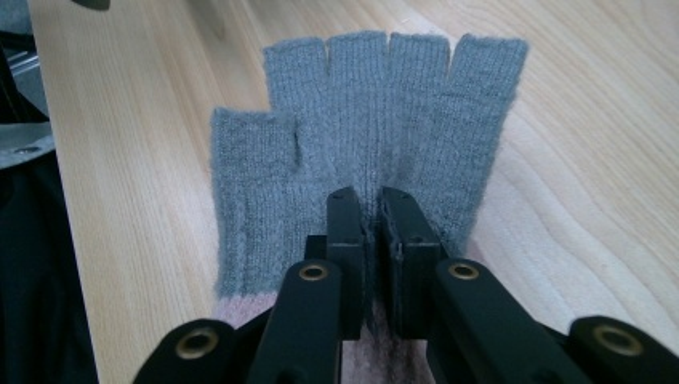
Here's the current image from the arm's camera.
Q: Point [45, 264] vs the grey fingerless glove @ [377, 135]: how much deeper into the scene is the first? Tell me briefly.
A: By about 7.7 cm.
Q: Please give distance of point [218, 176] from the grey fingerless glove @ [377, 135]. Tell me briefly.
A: The distance is about 5.6 cm.
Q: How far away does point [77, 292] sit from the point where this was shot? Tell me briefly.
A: It's roughly 19.2 cm from the lens.
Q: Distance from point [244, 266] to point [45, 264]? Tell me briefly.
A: Just about 15.0 cm.
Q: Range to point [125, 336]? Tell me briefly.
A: Its depth is about 17.4 cm.
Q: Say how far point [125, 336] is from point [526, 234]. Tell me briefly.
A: It's about 20.4 cm.
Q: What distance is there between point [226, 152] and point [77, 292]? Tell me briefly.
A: About 14.7 cm apart.
